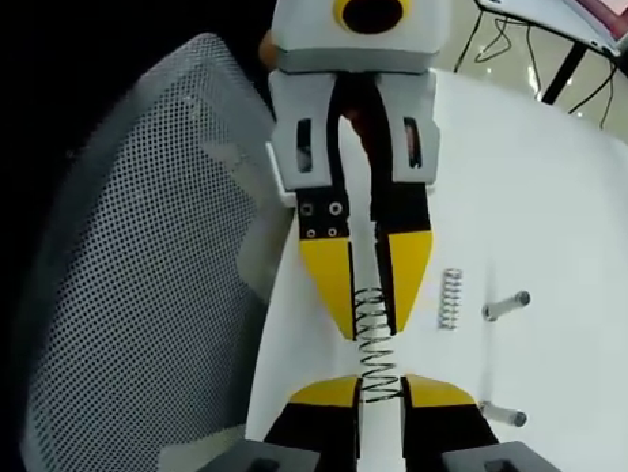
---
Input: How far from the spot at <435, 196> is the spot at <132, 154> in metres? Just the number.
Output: 0.262
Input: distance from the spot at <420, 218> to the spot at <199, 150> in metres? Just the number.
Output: 0.160
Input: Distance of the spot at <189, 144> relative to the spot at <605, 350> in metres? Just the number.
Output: 0.427
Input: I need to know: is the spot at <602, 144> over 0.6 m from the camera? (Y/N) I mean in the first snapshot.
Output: N
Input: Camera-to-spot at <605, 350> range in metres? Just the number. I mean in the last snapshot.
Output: 0.162
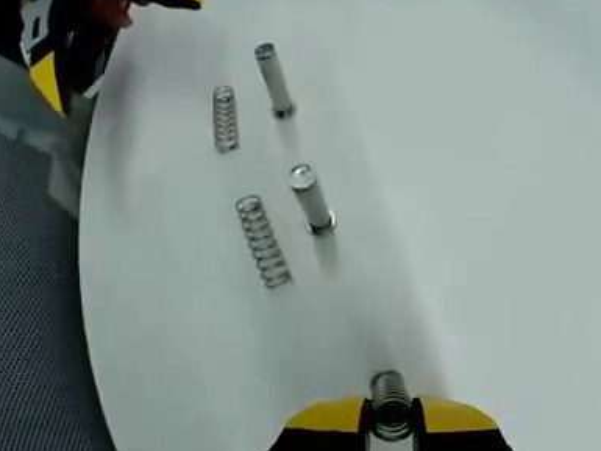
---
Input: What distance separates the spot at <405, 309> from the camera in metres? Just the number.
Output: 0.159
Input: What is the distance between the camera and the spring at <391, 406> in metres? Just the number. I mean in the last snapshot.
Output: 0.105
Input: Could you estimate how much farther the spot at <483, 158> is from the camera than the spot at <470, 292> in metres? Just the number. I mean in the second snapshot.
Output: 0.025
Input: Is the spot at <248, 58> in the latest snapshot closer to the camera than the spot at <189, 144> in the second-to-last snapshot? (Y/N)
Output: N
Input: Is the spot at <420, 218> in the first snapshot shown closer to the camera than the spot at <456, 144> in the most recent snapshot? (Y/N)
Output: Y
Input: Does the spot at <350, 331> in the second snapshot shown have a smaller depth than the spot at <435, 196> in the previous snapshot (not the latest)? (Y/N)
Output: Y
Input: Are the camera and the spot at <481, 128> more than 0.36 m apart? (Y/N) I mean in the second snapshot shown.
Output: N
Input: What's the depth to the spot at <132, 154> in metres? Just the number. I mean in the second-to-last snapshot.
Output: 0.151
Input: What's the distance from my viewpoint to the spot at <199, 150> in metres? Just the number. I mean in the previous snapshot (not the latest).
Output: 0.193
